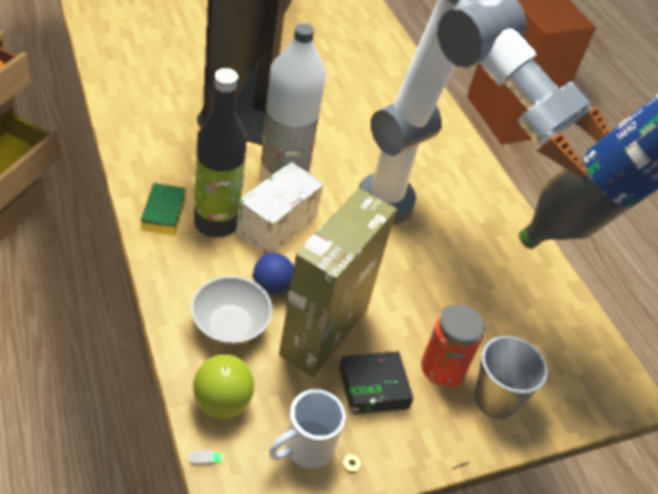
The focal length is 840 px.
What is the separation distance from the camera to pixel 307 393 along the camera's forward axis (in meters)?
1.10

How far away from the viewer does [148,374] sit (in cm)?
194.4

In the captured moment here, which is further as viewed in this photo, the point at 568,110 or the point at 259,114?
the point at 259,114

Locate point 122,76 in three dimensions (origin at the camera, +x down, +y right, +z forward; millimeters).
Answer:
(-330, -400, 1584)

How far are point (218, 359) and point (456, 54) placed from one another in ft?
1.66

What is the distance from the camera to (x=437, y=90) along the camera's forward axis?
1218 mm

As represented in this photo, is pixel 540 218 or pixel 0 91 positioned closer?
pixel 540 218

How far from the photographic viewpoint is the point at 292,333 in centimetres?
116.8

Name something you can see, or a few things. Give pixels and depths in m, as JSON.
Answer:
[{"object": "jar", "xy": [453, 345], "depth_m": 1.154}, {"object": "bottle", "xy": [293, 105], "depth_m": 1.289}, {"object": "box", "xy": [334, 280], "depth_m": 1.041}]

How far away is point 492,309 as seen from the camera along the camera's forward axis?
133.7 cm

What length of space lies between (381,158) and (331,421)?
0.44 metres

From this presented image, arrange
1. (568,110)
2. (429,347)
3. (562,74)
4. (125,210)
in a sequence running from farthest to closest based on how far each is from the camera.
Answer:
(562,74)
(125,210)
(429,347)
(568,110)

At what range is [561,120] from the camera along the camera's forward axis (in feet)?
3.32

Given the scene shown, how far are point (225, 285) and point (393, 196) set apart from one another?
0.33 m

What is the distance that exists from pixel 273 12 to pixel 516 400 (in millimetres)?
732

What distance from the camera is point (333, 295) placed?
1.07m

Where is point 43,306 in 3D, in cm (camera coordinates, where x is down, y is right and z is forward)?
(14.5, -69.7, 202.3)

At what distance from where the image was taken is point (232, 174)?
1.25 meters
